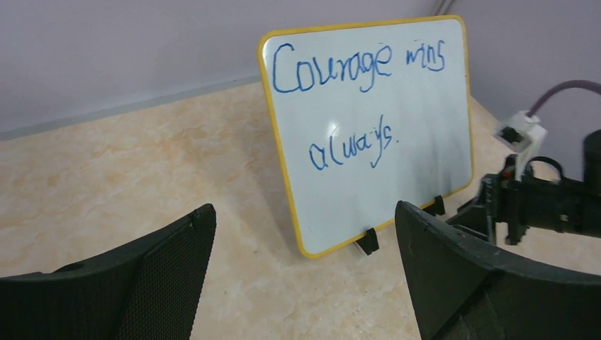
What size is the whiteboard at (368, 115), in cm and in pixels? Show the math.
Physical span ≈ 27.7 cm
Opposite edges: (359, 23), (379, 228)
Span in the image = sqrt((379 - 359)^2 + (228 - 23)^2) = 206 px
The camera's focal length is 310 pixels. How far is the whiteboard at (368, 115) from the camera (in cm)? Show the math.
Distance from the camera = focal length * physical span / span in the image = 310 * 27.7 / 206 = 41.7 cm
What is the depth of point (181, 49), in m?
0.503
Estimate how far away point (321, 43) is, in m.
0.362
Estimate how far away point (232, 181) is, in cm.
46.8
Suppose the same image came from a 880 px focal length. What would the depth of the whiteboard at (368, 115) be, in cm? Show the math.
Distance from the camera = focal length * physical span / span in the image = 880 * 27.7 / 206 = 118.3 cm
